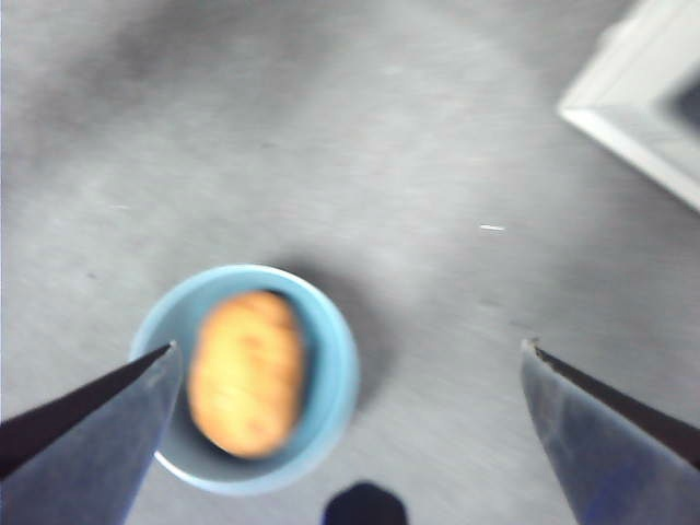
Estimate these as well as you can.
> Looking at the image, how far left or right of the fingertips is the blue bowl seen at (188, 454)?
Best guess: 3.0 cm to the left.
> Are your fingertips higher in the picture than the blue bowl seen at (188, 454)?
Yes.
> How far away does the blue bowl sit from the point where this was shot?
Around 8.6 cm.
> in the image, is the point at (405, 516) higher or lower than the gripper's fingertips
The point at (405, 516) is lower in the image.
